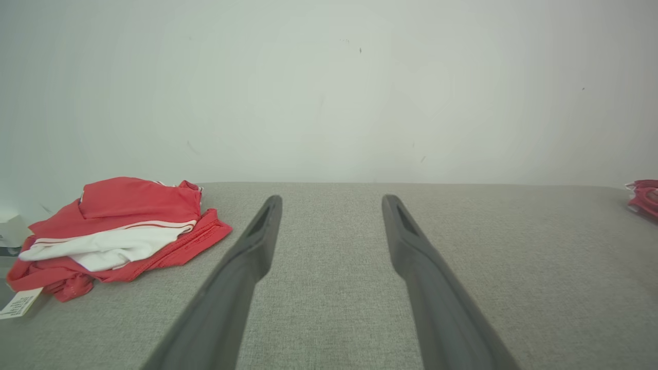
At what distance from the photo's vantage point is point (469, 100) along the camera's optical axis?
590mm

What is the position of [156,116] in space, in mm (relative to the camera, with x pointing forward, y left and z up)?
(570, 408, 185)

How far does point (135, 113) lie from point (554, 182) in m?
1.121

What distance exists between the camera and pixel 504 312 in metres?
0.228

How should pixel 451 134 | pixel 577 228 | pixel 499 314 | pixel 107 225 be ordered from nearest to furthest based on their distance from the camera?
pixel 499 314 → pixel 107 225 → pixel 577 228 → pixel 451 134

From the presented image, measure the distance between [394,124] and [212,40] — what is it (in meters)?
0.444

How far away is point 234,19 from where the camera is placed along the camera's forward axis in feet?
1.652

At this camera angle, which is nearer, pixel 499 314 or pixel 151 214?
pixel 499 314

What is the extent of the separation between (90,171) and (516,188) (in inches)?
39.52

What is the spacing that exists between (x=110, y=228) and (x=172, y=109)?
39.0cm

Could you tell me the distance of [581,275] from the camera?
0.267 m

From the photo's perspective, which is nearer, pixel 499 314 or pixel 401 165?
pixel 499 314

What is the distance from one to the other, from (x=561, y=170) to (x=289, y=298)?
84.0cm

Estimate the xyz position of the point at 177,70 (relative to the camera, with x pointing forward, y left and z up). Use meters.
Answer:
(0.535, 0.336, 0.276)

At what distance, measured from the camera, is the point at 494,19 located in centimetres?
52.2

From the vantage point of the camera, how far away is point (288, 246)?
29.7cm

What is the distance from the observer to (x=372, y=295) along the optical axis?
0.240m

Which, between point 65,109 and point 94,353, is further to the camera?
point 65,109

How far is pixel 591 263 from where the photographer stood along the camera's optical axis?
0.935 feet

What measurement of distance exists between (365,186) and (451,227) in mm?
171

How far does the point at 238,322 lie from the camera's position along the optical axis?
0.068 meters

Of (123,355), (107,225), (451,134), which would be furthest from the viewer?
(451,134)

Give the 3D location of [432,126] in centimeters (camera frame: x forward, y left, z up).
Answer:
(61.1, -25.5, 17.0)
